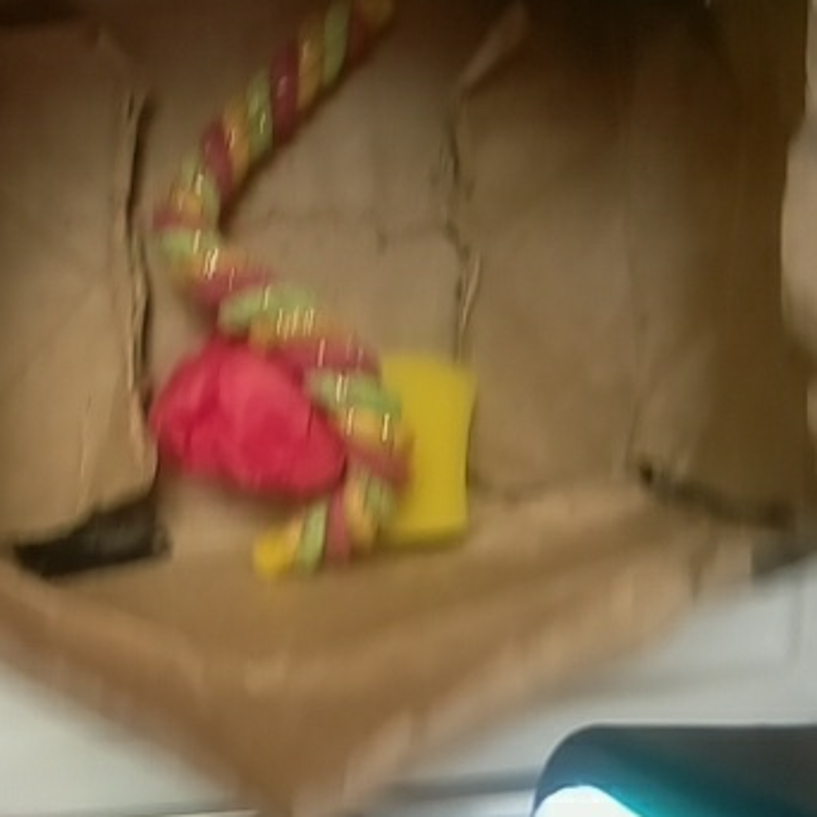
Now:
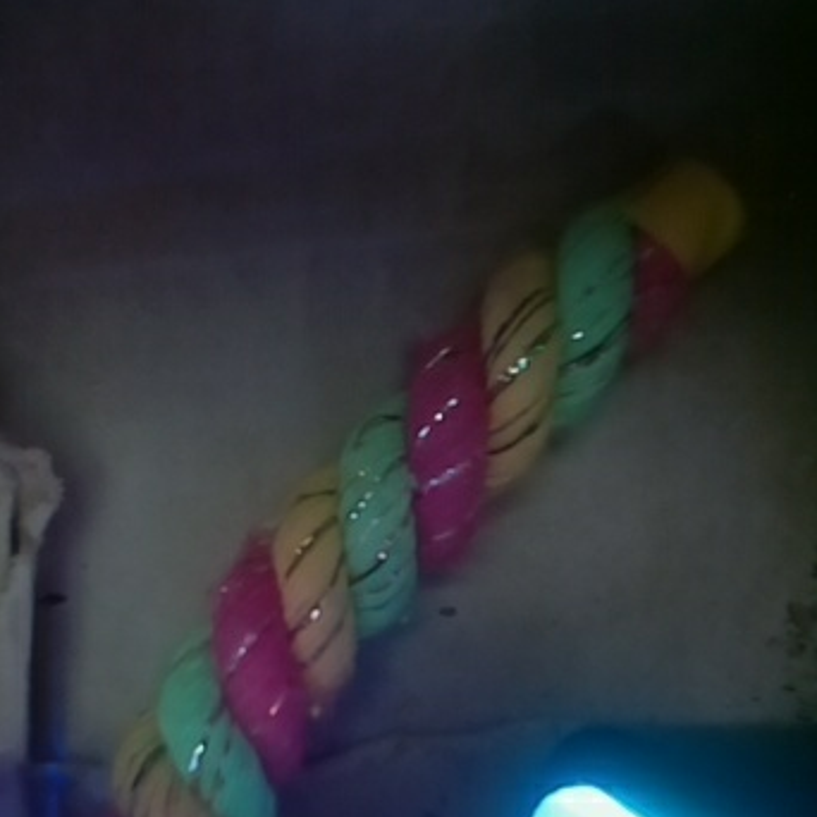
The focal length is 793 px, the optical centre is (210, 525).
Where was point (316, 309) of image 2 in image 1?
[241, 41]
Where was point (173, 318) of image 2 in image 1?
[187, 43]
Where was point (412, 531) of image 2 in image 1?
[271, 120]
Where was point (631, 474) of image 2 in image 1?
[362, 112]
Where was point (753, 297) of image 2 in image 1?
[412, 45]
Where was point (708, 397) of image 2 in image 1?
[393, 83]
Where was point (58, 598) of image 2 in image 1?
[140, 149]
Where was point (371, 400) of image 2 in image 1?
[261, 76]
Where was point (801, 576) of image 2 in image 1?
[430, 154]
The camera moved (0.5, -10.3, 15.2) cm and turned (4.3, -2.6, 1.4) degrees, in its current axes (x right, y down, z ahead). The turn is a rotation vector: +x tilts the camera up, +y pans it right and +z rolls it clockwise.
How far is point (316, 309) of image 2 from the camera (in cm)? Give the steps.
Match in image 1: (241, 41)
Lens distortion: too large to triangulate
Depth: about 8.9 cm
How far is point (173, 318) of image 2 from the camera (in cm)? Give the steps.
Match in image 1: (187, 43)
Lens distortion: too large to triangulate
Depth: about 9.0 cm
